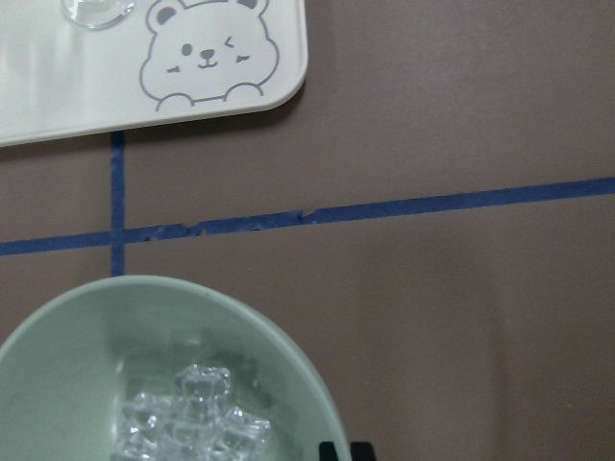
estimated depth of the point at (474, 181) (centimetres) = 29
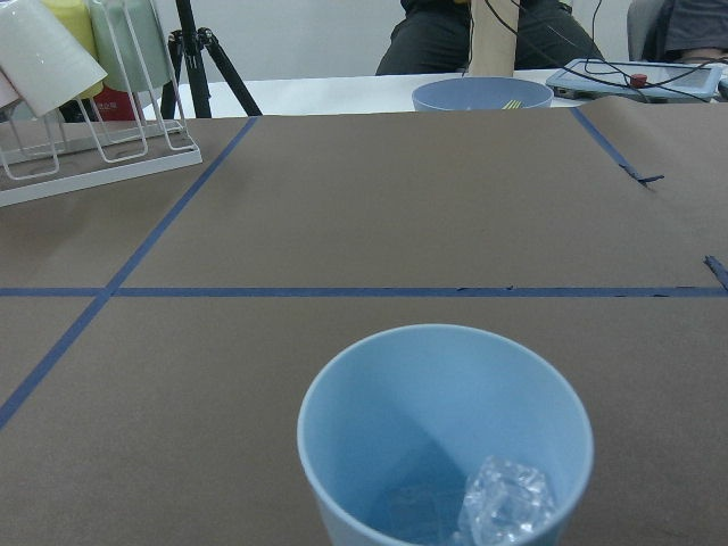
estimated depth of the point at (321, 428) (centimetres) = 17
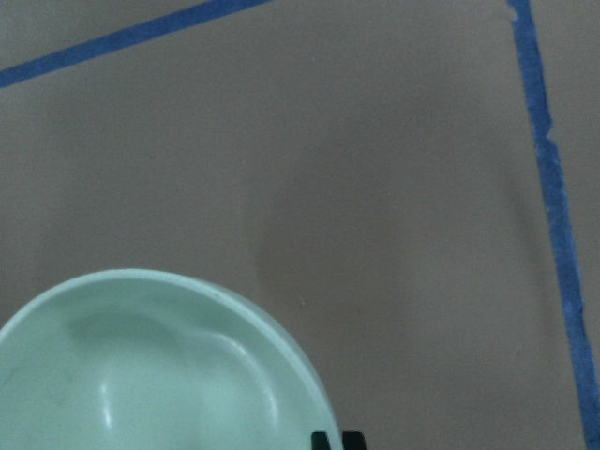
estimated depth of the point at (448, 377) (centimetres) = 22
